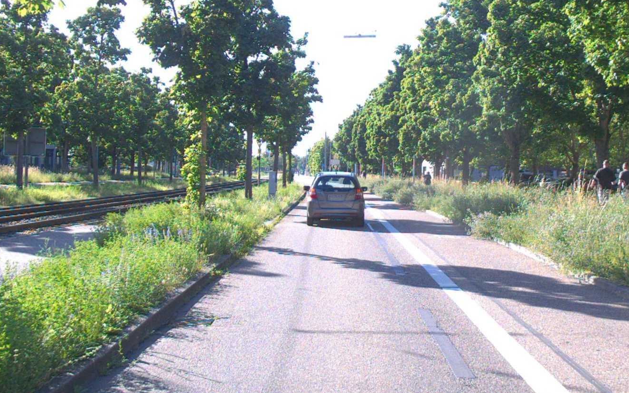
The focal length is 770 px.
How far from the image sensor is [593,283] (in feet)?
35.1

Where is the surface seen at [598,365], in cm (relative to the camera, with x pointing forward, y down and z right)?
(622, 132, 233)

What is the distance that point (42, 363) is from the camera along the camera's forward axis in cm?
520

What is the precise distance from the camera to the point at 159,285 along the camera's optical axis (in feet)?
26.5

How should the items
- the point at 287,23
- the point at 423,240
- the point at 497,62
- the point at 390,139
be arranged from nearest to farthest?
the point at 423,240 < the point at 287,23 < the point at 497,62 < the point at 390,139

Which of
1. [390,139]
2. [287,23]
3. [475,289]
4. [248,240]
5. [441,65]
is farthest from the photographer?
[390,139]

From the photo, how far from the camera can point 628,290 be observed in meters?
9.73

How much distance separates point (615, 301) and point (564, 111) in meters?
22.3

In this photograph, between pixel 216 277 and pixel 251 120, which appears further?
pixel 251 120

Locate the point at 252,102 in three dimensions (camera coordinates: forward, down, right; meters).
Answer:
(28.05, -3.28, -2.26)

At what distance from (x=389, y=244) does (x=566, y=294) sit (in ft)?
23.3

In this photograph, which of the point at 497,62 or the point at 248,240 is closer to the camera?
the point at 248,240

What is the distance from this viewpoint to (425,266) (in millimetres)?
12842

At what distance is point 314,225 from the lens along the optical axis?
21.8m

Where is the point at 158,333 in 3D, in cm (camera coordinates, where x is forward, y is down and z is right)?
(755, 126, -150)

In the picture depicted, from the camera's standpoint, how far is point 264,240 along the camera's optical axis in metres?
16.8

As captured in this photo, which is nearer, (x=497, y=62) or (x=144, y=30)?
(x=144, y=30)

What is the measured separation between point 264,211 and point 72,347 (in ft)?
58.5

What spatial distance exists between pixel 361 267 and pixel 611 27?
1030 cm

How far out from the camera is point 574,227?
40.4 feet

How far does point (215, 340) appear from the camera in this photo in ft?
23.7

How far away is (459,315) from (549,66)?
25.5m

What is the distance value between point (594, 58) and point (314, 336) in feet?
56.0
